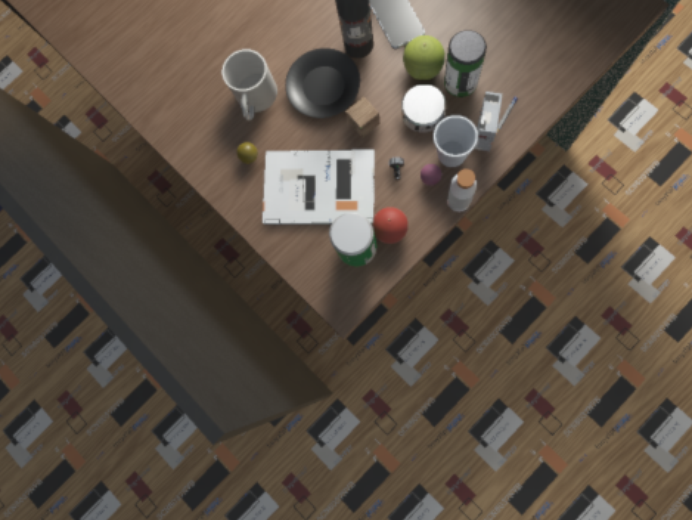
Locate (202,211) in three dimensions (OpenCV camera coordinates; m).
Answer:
(-0.480, -0.163, 1.816)

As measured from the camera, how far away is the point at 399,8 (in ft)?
3.516

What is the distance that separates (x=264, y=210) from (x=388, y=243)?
0.811 ft

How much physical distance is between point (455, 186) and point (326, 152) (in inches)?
10.65

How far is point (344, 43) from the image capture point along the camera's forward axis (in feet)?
3.434

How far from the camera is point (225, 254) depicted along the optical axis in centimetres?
177.8

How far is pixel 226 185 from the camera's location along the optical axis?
3.441 ft

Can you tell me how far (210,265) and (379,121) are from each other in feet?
3.119

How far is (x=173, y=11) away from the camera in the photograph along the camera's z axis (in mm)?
1138

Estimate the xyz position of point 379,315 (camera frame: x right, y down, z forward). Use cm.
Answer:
(10.9, 17.4, 168.0)

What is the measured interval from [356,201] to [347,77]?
0.841ft

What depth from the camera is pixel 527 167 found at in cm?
171.7

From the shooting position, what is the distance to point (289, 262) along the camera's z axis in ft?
3.295

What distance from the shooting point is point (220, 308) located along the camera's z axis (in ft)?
4.345

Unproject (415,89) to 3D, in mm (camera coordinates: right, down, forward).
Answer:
(132, -323, 1005)

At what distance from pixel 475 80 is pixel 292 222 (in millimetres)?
430

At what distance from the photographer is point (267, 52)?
109.5cm
